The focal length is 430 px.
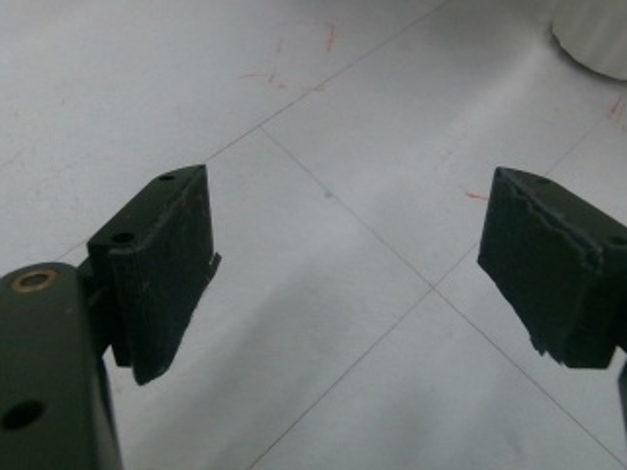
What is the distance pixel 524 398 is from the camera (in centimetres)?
12.7

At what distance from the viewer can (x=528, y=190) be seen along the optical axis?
9.0 cm

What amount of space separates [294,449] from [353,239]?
69 millimetres

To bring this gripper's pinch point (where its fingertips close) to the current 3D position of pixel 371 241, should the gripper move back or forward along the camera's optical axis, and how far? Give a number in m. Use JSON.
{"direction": "forward", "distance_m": 0.043}

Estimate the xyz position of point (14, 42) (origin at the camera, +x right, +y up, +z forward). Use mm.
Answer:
(-135, 88, 193)

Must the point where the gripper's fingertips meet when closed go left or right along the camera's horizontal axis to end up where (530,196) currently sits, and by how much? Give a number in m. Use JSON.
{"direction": "right", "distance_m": 0.039}

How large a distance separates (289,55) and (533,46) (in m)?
0.115

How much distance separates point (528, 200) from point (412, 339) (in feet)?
0.207

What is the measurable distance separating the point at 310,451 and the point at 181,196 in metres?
0.080

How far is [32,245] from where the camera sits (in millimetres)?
148

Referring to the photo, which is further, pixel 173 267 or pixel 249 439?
pixel 249 439

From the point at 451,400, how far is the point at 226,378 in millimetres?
68

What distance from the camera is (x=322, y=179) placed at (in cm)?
16.2

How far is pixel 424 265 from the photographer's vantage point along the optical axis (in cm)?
14.6

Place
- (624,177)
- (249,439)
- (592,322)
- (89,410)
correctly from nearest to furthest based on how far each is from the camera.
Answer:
1. (89,410)
2. (592,322)
3. (249,439)
4. (624,177)

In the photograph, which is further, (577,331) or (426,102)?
(426,102)

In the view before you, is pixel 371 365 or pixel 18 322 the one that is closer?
pixel 18 322

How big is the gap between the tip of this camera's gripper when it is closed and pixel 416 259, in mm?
51

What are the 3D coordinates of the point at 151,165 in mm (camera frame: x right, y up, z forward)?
(-62, 27, 164)

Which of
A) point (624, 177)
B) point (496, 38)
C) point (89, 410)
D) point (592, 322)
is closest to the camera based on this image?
point (89, 410)

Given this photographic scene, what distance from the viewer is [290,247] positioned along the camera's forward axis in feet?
0.488

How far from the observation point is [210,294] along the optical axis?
0.462 ft

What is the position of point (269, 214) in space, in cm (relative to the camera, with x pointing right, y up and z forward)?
(-1.6, 0.7, 15.5)

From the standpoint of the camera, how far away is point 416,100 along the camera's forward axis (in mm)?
180

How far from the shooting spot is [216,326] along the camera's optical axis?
136 mm

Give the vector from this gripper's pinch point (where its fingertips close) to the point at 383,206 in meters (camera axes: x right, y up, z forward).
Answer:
(0.019, 0.006, 0.049)
